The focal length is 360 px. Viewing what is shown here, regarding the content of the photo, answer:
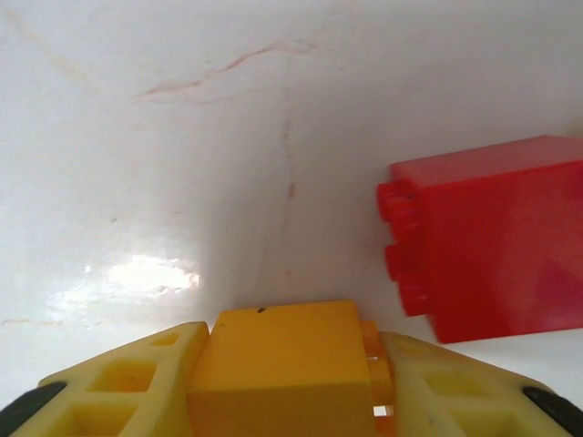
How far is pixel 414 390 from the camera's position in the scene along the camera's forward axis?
6.3 cm

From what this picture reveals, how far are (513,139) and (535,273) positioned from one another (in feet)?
0.126

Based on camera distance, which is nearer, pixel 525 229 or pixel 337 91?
pixel 525 229

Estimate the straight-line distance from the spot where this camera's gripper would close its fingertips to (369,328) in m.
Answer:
0.020

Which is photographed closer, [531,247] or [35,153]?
[531,247]

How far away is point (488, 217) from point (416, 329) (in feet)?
0.172

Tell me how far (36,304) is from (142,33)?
8.8 cm

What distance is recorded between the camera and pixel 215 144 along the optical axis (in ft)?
0.304

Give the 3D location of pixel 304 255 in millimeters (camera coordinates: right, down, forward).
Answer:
(4, 10, 99)

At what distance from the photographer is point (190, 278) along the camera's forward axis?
0.104 meters

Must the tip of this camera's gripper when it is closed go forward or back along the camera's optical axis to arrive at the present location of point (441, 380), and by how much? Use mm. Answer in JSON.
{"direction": "back", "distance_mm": 24}

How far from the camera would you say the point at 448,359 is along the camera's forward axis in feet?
0.243

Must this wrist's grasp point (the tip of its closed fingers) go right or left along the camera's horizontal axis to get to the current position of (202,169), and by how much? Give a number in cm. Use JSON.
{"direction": "left", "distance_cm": 2.4}

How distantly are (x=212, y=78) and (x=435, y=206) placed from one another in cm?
6.1

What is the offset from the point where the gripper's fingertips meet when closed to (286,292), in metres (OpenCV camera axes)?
(-0.002, -0.012, 0.009)

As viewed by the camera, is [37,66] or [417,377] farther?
[37,66]

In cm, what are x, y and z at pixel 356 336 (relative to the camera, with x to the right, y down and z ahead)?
(1.6, 2.8, 8.4)

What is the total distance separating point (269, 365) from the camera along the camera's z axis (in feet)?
0.253

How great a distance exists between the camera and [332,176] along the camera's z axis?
9.2 centimetres

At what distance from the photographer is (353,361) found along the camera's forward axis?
0.075 meters

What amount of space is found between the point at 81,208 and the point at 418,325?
0.333ft

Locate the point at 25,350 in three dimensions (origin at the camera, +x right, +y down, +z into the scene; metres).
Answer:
(-0.087, 0.044, 0.117)

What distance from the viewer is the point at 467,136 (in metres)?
0.086

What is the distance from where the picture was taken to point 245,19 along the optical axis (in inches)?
3.30

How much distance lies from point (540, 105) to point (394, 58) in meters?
0.036
